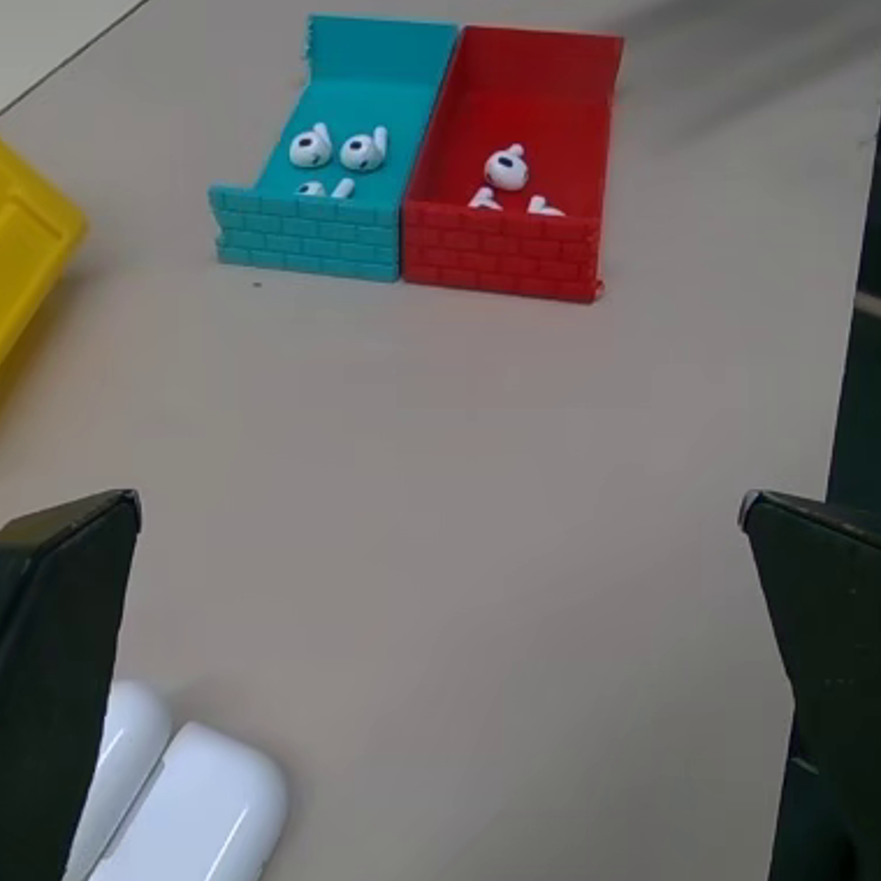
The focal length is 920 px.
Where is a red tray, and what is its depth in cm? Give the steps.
Location: (522, 86)
Endpoints: (423, 152), (603, 169)
Span in the image = √((603 - 423)² + (169 - 152)²) = 181 px
Real span ≈ 7.5 cm
Distance = focal length × real span / span in the image = 920 × 7.5 / 181 = 38.1 cm
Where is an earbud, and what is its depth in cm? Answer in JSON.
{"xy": [311, 149], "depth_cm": 37.4}
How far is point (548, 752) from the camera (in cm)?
22.2
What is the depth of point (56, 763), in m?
0.076
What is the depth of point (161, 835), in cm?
19.6
